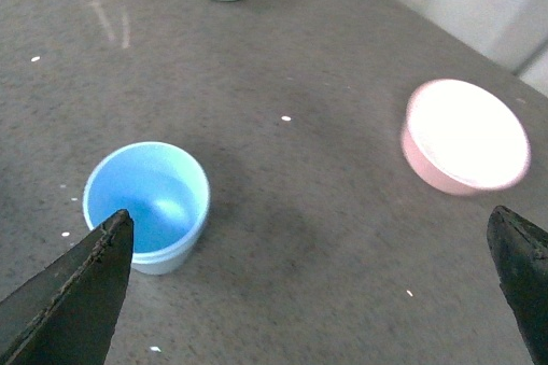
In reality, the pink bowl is 4.9 inches wide.
